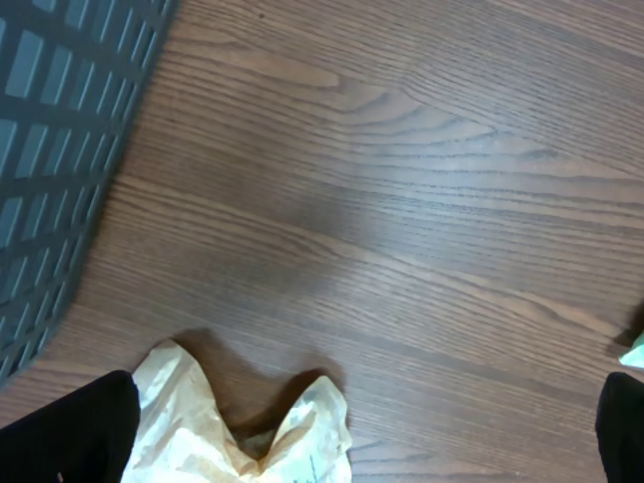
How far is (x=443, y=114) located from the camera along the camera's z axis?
339mm

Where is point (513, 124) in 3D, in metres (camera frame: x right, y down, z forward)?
(0.154, -0.095, 0.338)

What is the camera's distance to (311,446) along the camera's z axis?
0.326m

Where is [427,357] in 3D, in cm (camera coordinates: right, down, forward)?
(9.1, 10.0, 36.8)

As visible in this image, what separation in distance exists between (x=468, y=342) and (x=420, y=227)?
0.109 metres

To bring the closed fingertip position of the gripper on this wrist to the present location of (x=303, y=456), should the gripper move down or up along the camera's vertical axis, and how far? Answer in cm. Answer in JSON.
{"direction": "down", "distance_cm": 12.6}

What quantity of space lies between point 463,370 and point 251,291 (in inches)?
7.62

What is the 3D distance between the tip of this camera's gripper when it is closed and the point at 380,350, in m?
0.283

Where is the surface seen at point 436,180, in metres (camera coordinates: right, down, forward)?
(0.093, -0.049, 0.346)

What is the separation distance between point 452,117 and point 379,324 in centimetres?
17.9

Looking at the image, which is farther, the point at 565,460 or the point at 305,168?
the point at 565,460

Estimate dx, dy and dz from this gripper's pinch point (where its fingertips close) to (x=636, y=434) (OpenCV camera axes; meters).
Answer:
(0.049, 0.001, -0.021)

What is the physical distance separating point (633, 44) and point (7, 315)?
0.476 meters

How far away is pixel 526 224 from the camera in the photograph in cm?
34.8

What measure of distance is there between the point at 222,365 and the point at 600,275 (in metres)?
0.332

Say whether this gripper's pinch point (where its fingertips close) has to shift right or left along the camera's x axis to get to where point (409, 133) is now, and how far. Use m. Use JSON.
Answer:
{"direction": "right", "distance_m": 0.062}

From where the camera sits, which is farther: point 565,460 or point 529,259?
point 565,460

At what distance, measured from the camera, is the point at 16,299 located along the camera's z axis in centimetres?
26.7

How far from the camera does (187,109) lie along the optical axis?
0.347 m

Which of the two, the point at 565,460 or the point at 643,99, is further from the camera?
the point at 565,460

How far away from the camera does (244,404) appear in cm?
38.0

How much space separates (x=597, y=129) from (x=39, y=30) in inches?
14.57

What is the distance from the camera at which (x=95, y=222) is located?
0.353m

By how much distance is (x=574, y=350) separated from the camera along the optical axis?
362mm

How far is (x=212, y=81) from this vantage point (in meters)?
0.344
